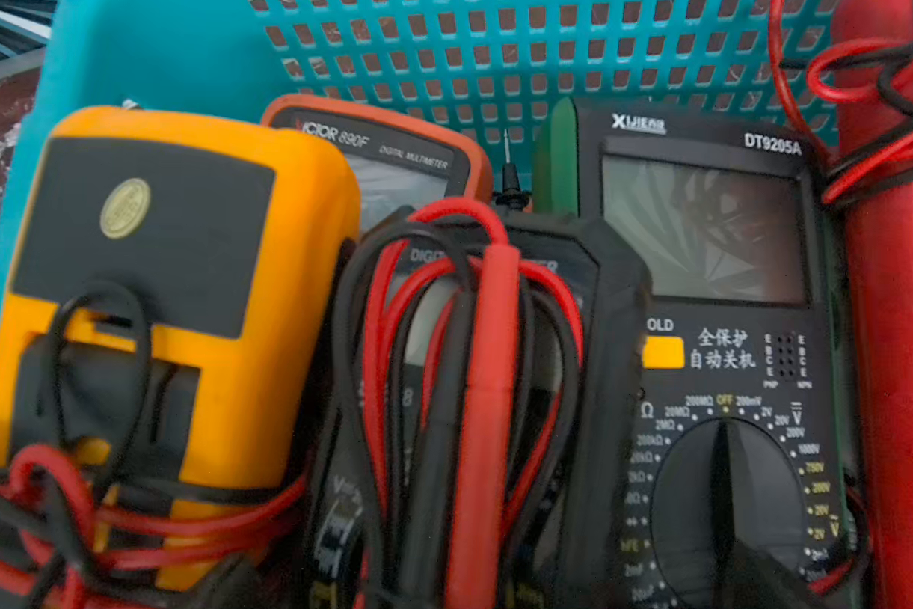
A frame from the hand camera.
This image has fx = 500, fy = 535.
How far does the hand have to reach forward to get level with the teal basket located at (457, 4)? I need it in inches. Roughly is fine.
5
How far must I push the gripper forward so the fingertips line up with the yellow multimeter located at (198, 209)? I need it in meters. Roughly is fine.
0.04
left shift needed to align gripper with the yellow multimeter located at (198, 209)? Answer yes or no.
yes
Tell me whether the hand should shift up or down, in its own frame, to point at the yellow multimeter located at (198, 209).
up
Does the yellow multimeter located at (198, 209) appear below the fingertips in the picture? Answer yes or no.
no
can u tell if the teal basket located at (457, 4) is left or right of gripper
left
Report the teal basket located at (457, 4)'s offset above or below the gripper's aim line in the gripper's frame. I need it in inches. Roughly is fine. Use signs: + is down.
-4
